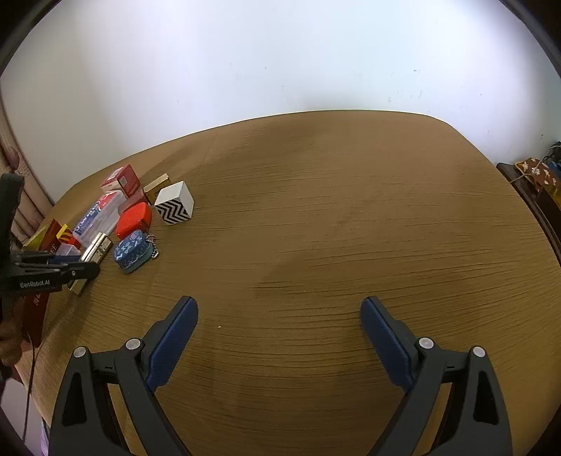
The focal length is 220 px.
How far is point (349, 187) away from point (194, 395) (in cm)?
18.6

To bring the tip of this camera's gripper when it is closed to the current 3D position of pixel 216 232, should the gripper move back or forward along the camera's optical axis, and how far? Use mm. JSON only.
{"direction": "forward", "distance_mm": 34}

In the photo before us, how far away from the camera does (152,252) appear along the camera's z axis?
167 millimetres

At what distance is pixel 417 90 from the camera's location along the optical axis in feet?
0.954

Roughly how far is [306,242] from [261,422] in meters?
0.112

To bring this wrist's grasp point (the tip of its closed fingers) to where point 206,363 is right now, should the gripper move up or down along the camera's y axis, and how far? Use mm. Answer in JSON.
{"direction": "down", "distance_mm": 34}

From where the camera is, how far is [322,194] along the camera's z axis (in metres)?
0.170

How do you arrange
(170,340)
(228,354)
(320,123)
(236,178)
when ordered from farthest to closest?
(320,123) > (236,178) > (228,354) > (170,340)

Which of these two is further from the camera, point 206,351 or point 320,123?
point 320,123

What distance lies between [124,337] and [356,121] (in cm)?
36.1

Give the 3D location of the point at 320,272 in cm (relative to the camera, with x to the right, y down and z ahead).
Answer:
(2.5, 2.1, 12.7)

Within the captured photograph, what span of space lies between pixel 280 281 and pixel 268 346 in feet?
0.130

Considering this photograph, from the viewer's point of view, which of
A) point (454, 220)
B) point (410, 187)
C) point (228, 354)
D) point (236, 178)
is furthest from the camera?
point (236, 178)

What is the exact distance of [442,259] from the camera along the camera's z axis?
0.378 ft

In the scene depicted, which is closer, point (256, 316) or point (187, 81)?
point (256, 316)

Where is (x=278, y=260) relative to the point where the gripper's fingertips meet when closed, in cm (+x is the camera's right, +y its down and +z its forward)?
(-0.2, -2.1, 0.8)

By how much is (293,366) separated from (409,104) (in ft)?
1.550

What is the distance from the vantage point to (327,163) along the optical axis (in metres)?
0.199

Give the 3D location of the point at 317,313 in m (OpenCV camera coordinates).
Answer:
(0.020, 0.041, 0.111)

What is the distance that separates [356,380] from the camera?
0.083 m

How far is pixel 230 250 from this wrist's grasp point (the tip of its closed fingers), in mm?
49

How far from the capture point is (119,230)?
0.181 meters

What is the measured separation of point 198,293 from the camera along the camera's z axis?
131 millimetres

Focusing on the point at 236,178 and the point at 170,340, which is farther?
the point at 236,178

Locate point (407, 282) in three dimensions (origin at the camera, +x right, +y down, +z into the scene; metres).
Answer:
(0.076, 0.027, 0.111)

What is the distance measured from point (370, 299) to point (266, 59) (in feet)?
1.328

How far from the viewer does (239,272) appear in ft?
0.444
